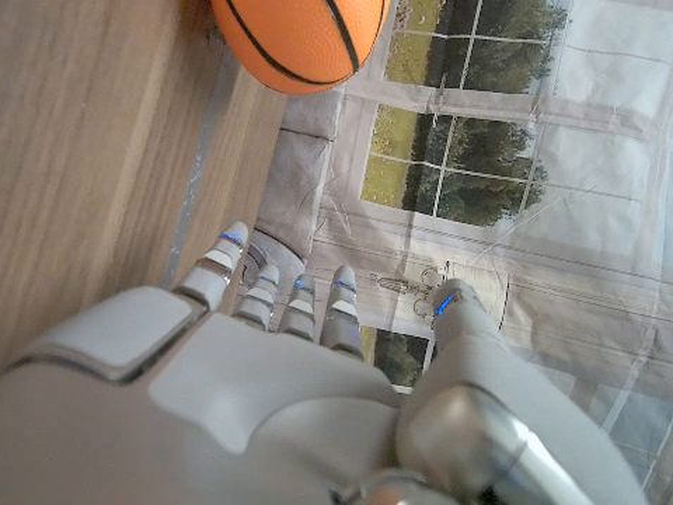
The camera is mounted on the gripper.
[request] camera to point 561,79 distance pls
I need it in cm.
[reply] ~51.2cm
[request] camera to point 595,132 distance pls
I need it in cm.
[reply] ~50.6cm
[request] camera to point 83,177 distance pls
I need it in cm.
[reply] ~12.7cm
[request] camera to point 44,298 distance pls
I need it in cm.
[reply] ~12.0cm
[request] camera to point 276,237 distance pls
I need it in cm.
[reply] ~51.7cm
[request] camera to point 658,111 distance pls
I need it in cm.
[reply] ~52.0cm
